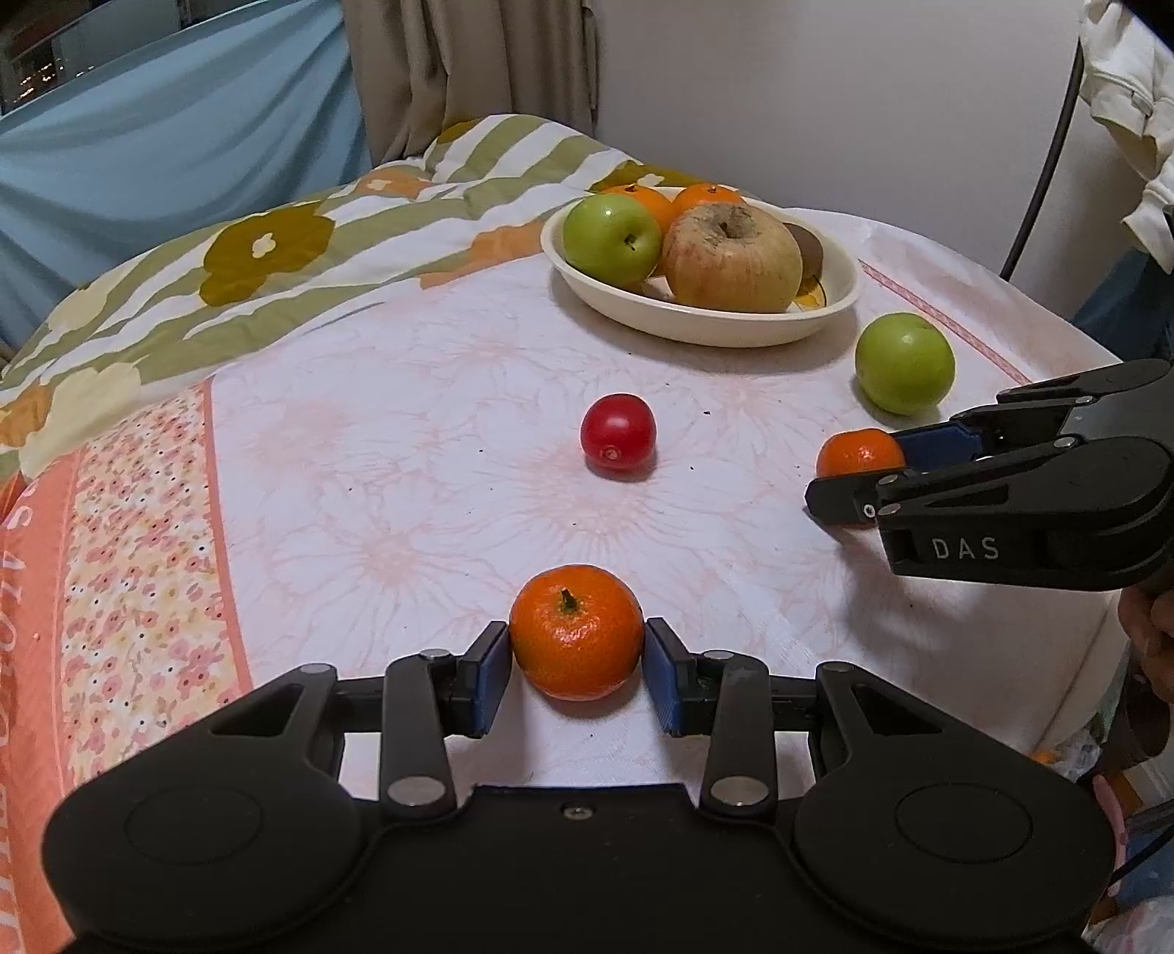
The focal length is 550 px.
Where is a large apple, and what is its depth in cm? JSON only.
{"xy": [731, 256], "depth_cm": 23.1}
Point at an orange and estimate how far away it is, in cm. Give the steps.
Position in the image: (577, 624)
Opposite edges: (576, 565), (576, 700)
Size in the image = 700 − 565 = 135 px
Actual size ≈ 3.6 cm
Distance from the camera = focal length × actual size ÷ size in the image = 550 × 3.6 ÷ 135 = 14.7 cm
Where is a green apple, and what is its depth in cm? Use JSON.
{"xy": [902, 356], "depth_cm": 21.8}
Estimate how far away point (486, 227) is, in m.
0.758
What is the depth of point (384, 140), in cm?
104.3
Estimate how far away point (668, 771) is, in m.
0.148
